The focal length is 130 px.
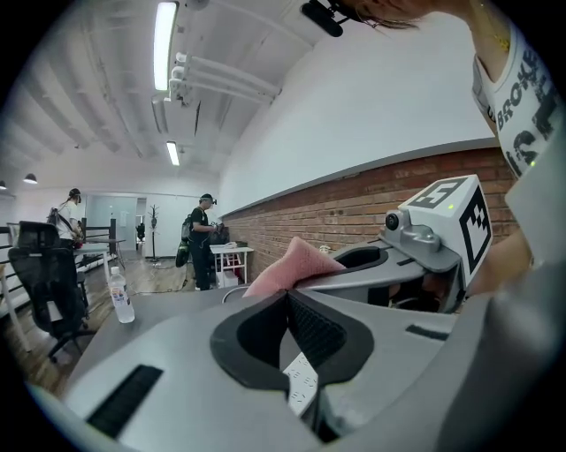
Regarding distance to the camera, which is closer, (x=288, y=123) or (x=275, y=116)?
(x=288, y=123)

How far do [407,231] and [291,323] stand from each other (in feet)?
0.437

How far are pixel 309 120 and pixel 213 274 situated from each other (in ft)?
9.909

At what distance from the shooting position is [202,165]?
4124 millimetres

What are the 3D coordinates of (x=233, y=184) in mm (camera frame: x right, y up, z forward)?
(-1052, 853, 2743)

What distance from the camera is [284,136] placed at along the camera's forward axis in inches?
48.45

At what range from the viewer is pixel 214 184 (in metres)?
4.584

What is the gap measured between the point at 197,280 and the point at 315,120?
2.754 metres

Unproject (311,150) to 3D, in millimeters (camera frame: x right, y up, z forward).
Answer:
(220, 555, 917)

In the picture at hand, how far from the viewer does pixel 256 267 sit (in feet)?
6.449

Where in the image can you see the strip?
[302,382]

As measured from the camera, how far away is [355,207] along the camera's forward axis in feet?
2.602

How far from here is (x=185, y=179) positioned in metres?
4.061

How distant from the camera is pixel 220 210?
3928 millimetres

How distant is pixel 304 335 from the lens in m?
0.078

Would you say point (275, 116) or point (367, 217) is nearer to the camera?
point (367, 217)

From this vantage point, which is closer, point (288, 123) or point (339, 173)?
point (339, 173)

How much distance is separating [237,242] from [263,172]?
138.8 cm
